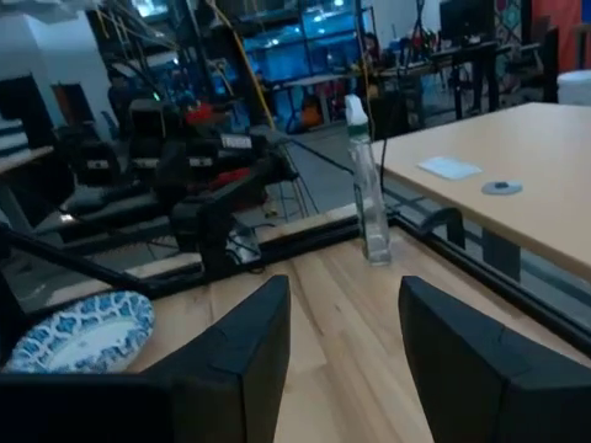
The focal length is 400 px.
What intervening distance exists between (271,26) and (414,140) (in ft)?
14.349

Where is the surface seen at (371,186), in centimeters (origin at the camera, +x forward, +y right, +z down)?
(63.5, 12.1, -5.6)

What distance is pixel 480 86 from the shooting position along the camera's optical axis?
434.5 centimetres

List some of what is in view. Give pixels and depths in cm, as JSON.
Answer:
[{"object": "table", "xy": [184, 330], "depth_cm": 62.2}]

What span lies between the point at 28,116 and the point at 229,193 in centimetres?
389.4

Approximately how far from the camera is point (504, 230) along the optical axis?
2.111 ft

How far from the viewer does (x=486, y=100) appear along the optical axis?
4425mm

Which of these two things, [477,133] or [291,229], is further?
[477,133]

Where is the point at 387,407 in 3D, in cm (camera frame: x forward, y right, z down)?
(40.5, 9.4, 19.2)

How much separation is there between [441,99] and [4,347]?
15.827 ft

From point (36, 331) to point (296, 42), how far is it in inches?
200.46

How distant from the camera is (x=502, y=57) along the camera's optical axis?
4.326 meters

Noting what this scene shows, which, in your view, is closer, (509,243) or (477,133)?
(509,243)

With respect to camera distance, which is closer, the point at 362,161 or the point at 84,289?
the point at 362,161

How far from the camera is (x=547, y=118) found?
46.96 inches

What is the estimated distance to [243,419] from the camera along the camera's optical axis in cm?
6.0

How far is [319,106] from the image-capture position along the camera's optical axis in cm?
524.9

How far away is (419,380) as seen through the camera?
8.9 centimetres
